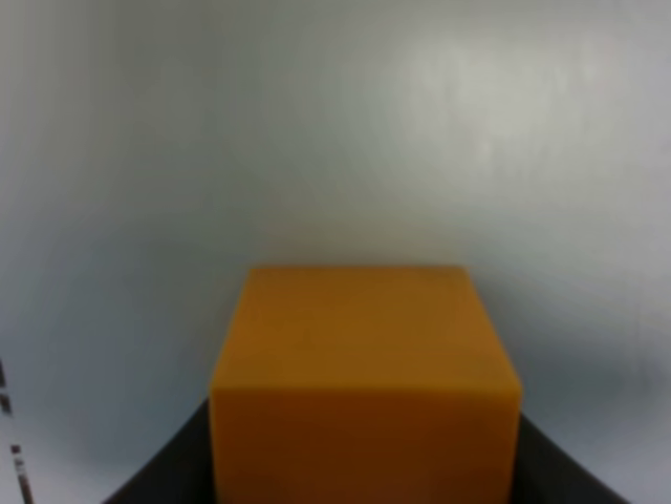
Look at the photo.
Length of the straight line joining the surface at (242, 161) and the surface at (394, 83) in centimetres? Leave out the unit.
3
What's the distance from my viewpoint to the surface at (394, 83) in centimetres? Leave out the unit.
11
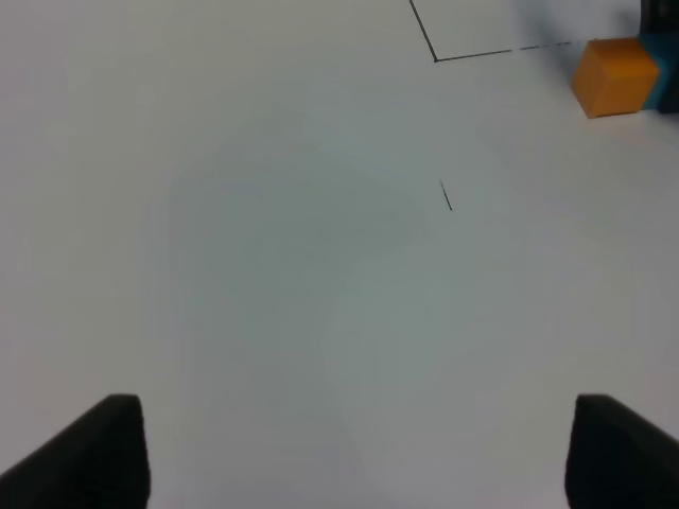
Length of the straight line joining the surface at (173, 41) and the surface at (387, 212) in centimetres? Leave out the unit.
25
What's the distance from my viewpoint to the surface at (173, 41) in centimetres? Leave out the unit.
53
